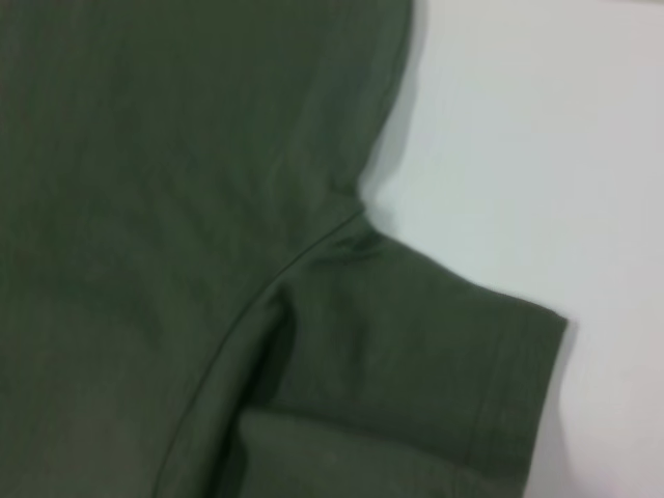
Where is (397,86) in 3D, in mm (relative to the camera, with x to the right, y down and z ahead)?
(27, -74, 283)

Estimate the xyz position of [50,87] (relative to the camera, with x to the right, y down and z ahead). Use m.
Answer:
(-0.139, -0.078, 0.306)

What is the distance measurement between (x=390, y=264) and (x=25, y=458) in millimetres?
153

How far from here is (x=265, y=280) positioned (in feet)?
0.806

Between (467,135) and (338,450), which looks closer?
(338,450)

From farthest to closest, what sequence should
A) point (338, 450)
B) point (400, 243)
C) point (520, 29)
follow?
1. point (520, 29)
2. point (400, 243)
3. point (338, 450)

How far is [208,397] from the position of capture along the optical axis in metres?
0.229

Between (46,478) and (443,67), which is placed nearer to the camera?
(46,478)

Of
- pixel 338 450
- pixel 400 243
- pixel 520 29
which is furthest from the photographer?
pixel 520 29

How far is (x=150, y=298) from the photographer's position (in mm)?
251

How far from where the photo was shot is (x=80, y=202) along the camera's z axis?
27.6 cm

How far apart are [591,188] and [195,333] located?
0.166m

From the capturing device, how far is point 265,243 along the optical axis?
25.3 cm

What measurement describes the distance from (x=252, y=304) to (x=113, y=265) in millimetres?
64

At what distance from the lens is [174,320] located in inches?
9.63

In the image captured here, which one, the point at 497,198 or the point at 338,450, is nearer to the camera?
the point at 338,450

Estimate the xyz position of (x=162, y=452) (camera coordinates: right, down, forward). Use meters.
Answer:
(-0.062, 0.072, 0.224)

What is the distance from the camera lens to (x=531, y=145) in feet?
0.863

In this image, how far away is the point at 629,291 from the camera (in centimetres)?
23.2

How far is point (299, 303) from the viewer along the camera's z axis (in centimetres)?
24.2

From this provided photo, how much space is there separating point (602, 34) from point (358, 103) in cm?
11.3

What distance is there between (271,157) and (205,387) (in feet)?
0.334

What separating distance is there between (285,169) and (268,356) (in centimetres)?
8.1
